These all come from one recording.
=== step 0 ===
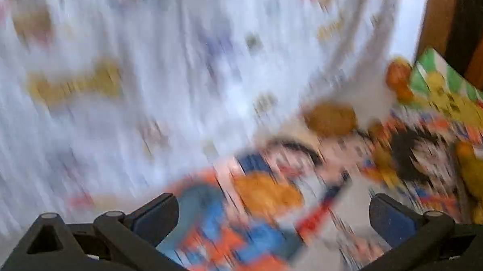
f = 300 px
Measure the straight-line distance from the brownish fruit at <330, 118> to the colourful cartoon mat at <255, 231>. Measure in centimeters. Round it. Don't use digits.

Twenty-one centimetres.

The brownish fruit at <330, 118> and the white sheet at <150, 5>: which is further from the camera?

The brownish fruit.

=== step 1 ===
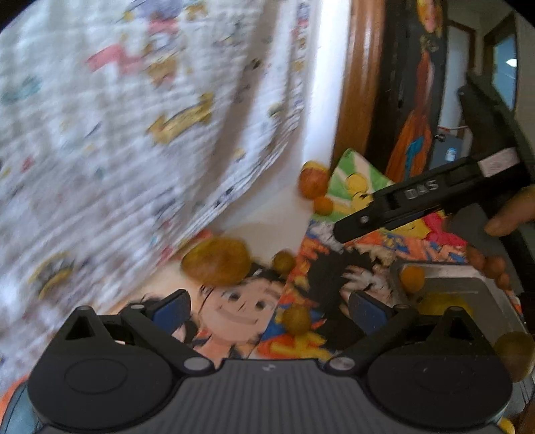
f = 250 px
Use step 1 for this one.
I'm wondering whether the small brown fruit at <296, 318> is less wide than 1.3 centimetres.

No.

